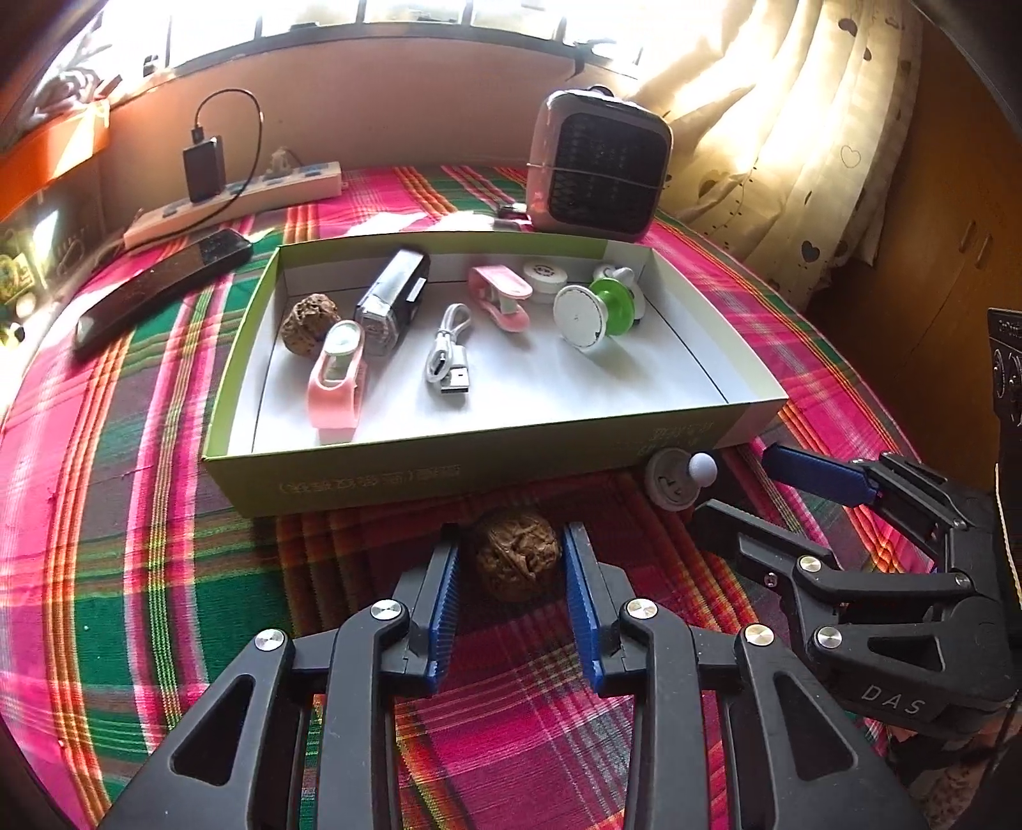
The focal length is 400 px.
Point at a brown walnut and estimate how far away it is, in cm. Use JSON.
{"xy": [519, 553], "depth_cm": 10.4}
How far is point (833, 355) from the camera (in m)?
0.293
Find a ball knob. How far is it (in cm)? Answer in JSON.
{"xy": [679, 481], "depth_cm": 13.9}
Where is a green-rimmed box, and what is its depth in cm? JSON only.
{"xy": [358, 470], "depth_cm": 10.8}
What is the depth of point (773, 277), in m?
0.694
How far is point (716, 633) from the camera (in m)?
0.070
